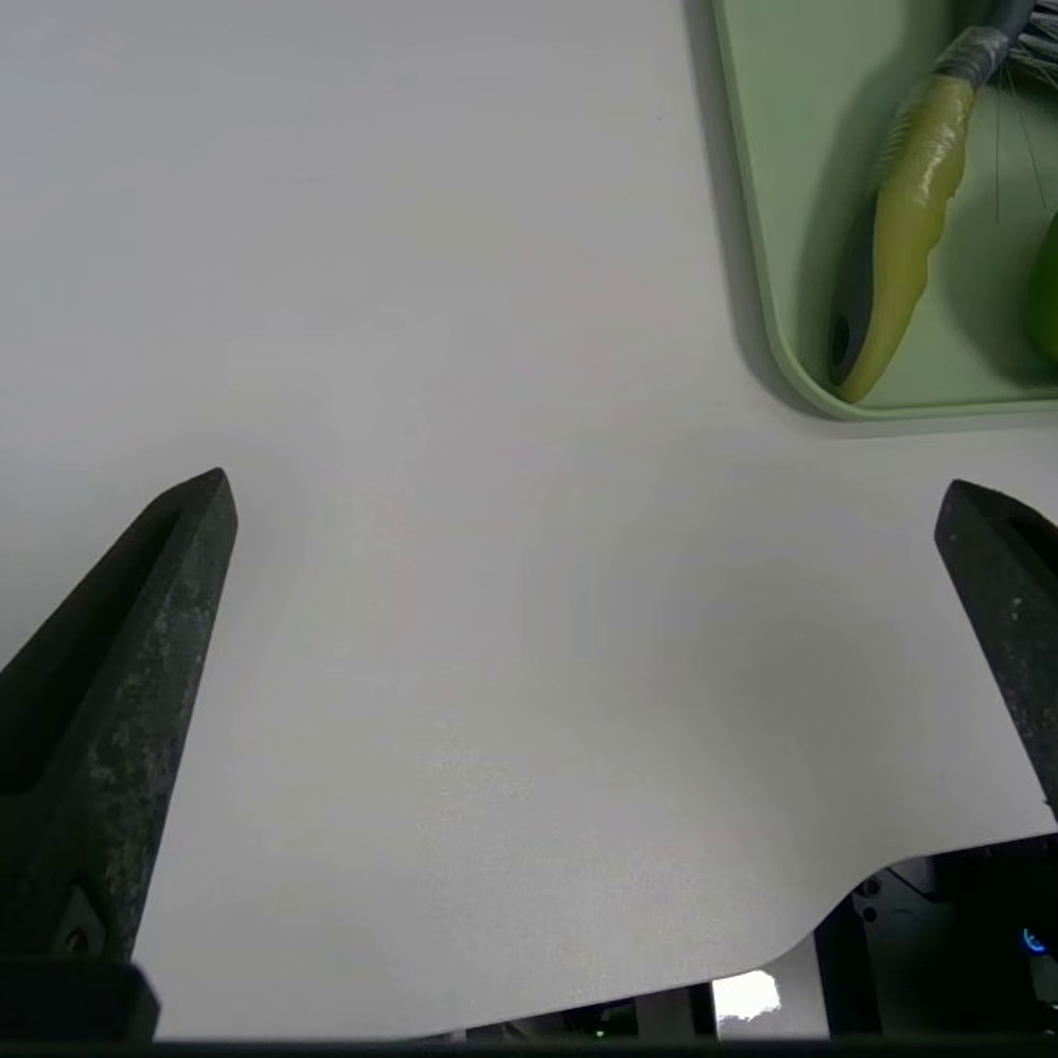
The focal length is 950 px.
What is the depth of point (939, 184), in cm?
31.1
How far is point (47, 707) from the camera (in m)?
0.085
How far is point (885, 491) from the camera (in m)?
0.323
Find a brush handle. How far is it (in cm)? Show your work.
Location: (900, 225)
Endpoints: (843, 398), (948, 74)
Span in the image = sqrt((948 - 843)**2 + (398 - 74)**2) = 341 px
True span ~ 11.8 cm
Depth = focal length * true span / span in the image = 950 * 11.8 / 341 = 32.9 cm
